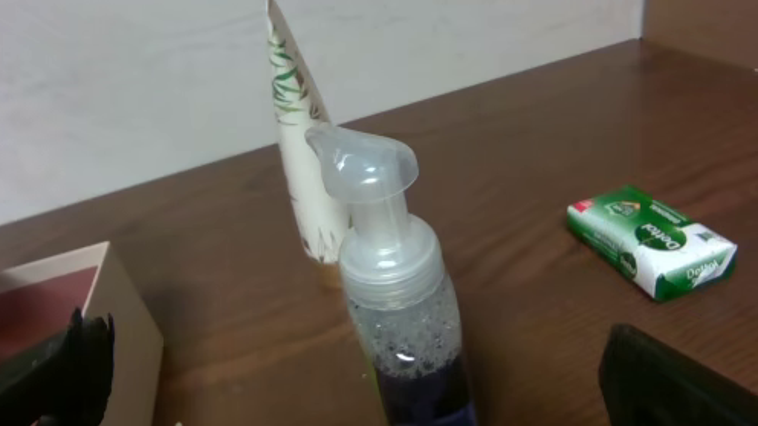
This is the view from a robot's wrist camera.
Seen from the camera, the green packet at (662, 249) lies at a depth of 299 millimeters.
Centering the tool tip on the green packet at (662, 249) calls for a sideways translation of 186 millimeters to the right.
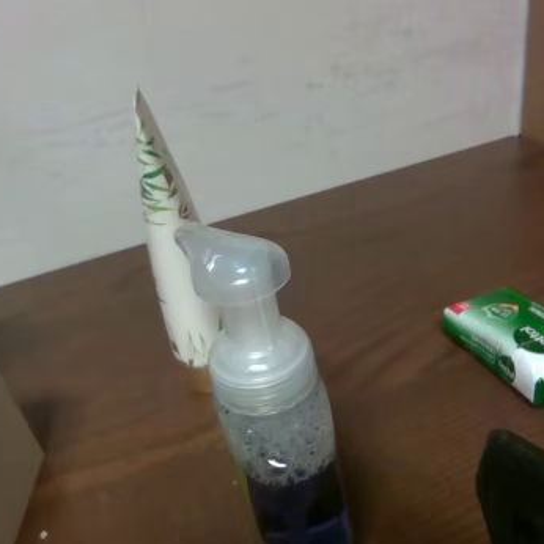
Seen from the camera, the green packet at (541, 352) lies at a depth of 299 millimeters.
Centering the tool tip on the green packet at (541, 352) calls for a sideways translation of 186 millimeters to the right.
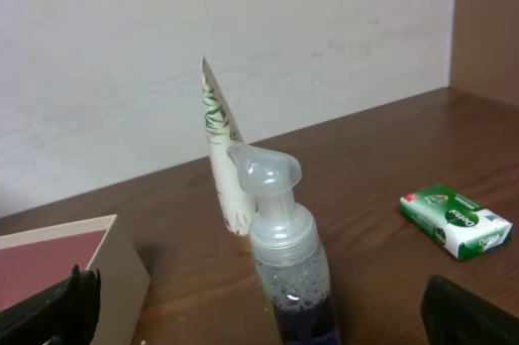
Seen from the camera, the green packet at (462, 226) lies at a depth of 297 millimeters.
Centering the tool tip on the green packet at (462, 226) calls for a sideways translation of 185 millimeters to the right.
